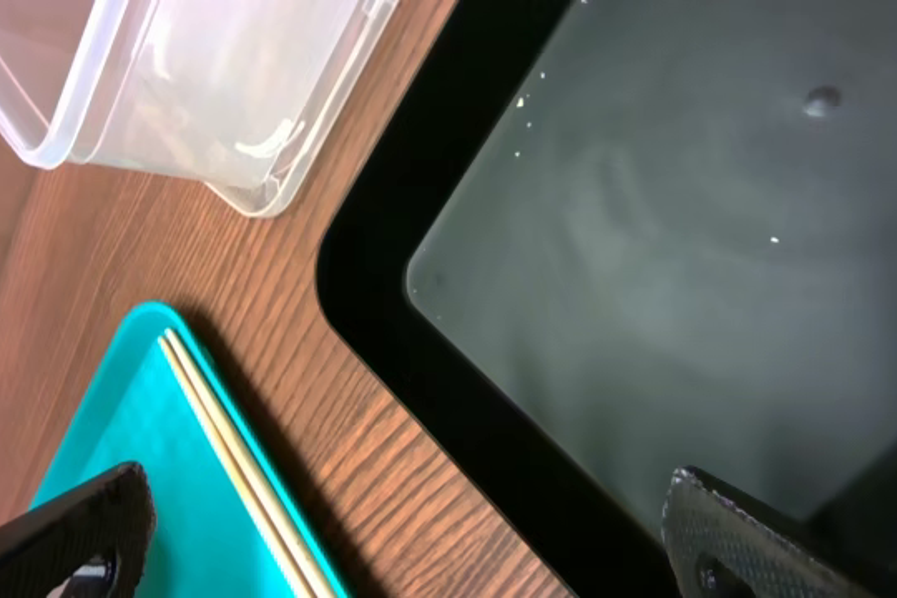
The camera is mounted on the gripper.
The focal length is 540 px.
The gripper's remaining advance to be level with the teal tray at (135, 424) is 19.3 cm.
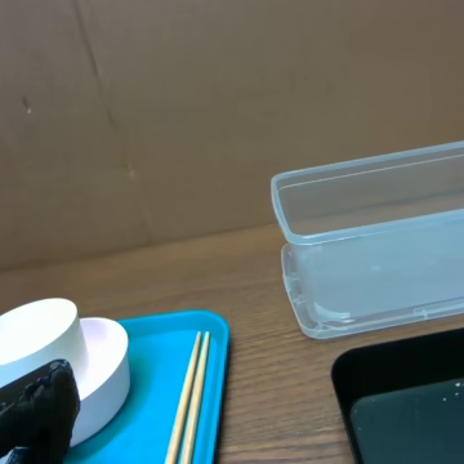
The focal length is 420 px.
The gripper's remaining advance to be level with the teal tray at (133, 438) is 14.9 cm.
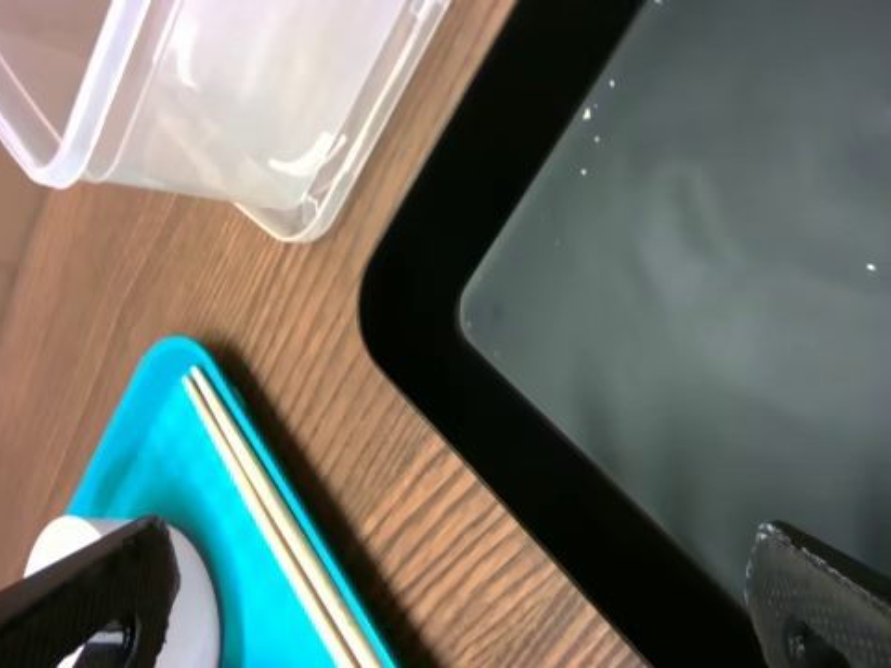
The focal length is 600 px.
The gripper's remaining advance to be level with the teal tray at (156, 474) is 19.6 cm.
